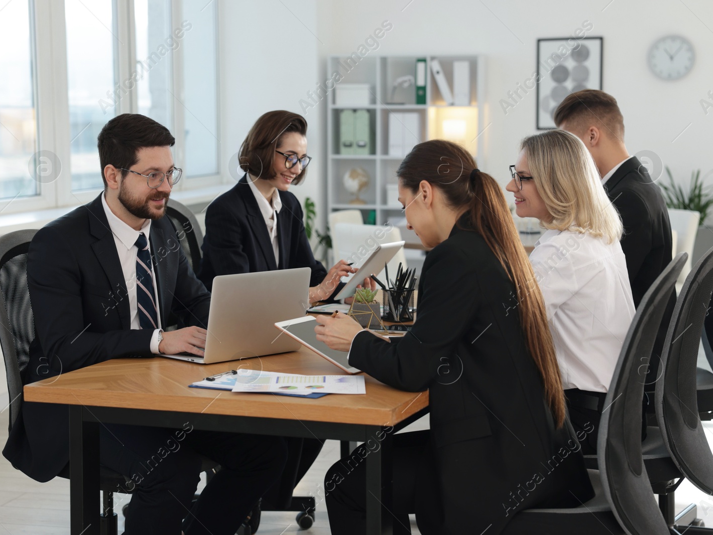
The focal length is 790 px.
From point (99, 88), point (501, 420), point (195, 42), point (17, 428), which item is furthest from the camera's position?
point (195, 42)

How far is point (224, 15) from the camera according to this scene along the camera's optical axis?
6.54 metres

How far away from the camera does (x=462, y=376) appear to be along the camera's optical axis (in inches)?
65.8

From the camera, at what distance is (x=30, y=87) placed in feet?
14.4

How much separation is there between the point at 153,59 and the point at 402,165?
14.2 feet

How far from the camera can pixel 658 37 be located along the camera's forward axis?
629 centimetres

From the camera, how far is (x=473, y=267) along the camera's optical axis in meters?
1.65

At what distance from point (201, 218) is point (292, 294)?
3961mm

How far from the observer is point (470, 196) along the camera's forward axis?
1.79 meters

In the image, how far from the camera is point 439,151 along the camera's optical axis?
181cm

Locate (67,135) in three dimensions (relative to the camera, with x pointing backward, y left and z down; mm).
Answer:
(-4606, 1690, -772)

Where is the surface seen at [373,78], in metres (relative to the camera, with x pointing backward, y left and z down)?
(-6.79, -0.14, -1.62)

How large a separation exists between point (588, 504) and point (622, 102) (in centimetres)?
528

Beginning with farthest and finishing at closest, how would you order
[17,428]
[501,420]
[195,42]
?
[195,42] > [17,428] > [501,420]

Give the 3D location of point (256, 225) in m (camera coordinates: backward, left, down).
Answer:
(-2.93, 0.37, -0.16)

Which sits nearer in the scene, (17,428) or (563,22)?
(17,428)

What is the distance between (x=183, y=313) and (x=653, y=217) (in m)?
1.51

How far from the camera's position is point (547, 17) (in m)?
6.48

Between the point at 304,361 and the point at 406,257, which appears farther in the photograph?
the point at 406,257

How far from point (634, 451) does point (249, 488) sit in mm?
1052

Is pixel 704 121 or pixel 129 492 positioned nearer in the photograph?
pixel 129 492

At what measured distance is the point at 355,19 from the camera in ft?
22.6

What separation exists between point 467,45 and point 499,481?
5.57 metres
